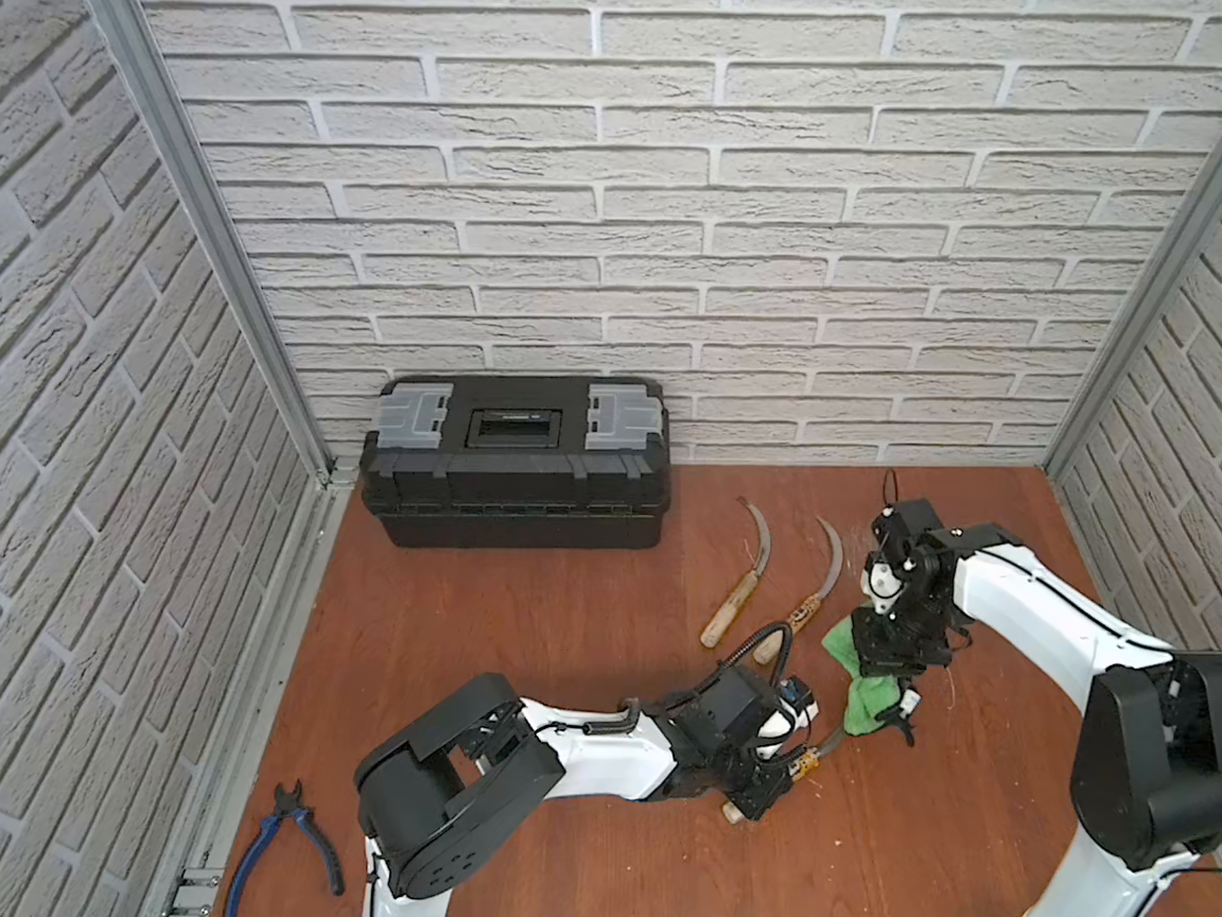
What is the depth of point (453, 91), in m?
0.843
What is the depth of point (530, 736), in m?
0.530
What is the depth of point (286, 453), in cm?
117.3
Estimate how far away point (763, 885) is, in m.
0.837
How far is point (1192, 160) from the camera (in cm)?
90.1
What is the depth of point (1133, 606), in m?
1.070
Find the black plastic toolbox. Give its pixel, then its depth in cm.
(448, 462), 99.7 cm
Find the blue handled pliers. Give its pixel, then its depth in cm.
(284, 807), 87.2 cm
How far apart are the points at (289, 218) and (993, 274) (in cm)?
91.2
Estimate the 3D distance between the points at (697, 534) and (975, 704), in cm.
43.9
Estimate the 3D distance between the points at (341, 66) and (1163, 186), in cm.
95.7
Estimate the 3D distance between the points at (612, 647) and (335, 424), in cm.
58.1
